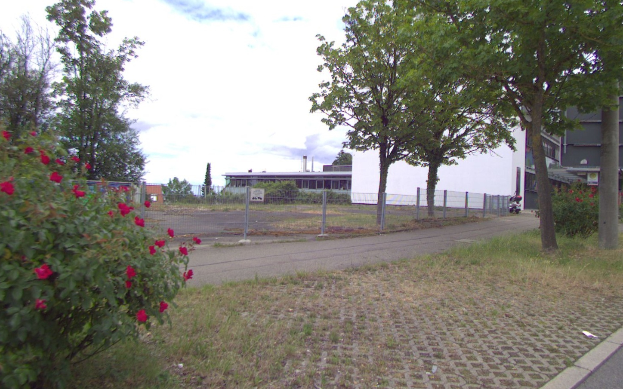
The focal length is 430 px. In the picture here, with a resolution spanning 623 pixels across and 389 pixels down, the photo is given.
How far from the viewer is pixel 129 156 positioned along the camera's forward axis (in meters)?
31.9

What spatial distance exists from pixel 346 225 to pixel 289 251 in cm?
674

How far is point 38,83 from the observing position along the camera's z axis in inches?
962

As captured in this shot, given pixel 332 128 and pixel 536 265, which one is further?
pixel 332 128

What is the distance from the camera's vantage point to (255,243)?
9.57m

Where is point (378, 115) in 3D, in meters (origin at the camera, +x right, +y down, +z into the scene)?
(2.41, -2.73, 15.41)

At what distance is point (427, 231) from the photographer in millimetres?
13413

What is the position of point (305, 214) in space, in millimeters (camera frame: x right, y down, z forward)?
(-313, 952, 20806)

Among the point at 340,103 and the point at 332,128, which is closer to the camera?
the point at 340,103

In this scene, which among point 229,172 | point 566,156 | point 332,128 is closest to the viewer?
point 566,156

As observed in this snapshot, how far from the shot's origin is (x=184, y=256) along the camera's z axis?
791 centimetres

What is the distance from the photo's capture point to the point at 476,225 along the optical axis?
16.0m

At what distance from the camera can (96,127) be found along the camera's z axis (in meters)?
29.5

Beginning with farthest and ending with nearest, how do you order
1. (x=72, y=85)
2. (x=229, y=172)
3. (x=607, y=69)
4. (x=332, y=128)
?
(x=229, y=172) > (x=72, y=85) > (x=332, y=128) > (x=607, y=69)

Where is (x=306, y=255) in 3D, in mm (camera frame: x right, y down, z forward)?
(-107, 1146, 8435)

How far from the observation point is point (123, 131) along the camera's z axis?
3114 cm

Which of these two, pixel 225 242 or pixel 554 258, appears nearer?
pixel 554 258

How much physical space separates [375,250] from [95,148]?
90.9 feet

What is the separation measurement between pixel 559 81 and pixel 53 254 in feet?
37.8

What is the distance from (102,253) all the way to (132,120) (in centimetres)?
2732

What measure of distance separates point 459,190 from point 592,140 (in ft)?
57.8

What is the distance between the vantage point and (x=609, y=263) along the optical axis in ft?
26.5

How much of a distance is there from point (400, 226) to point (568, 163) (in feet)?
19.7
